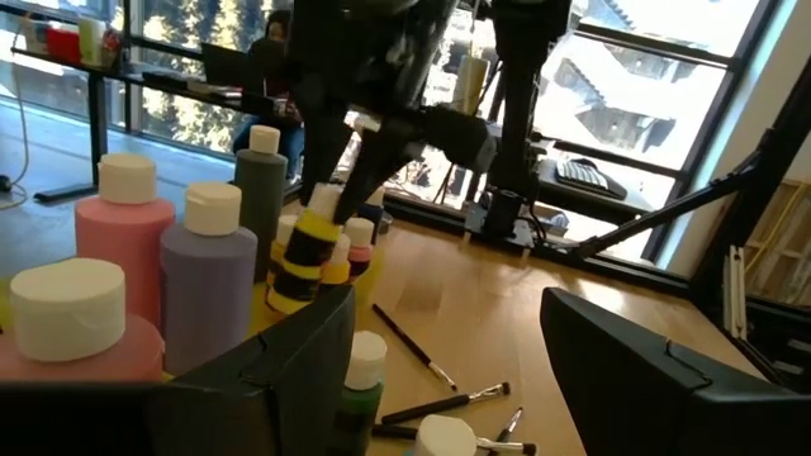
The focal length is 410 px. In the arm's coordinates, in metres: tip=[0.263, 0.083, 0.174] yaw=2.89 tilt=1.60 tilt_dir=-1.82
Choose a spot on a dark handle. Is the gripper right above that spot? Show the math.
Dark handle: pixel (458, 400)
Where the gripper would land: below the image
Error right in the image ≈ 0.075 m
Error up in the image ≈ 0.182 m
Image right, in the arm's axes = (cos(yaw), sin(yaw)) = (cos(2.89), sin(2.89)) = (-0.969, 0.249)
Image up, in the arm's axes = (-sin(yaw), cos(yaw)) = (-0.249, -0.969)
Move = error right × image right + error up × image up = 0.075 × (-0.969, 0.249) + 0.182 × (-0.249, -0.969) = (-0.118, -0.158) m
New position = tip + move = (0.263, 0.083) + (-0.118, -0.158) = (0.145, -0.075) m
Distance to move = √((-0.118)² + (-0.158)²) = 0.197 m
Lined up (within 0.02 m)? 0.197 ≥ 0.02, so no
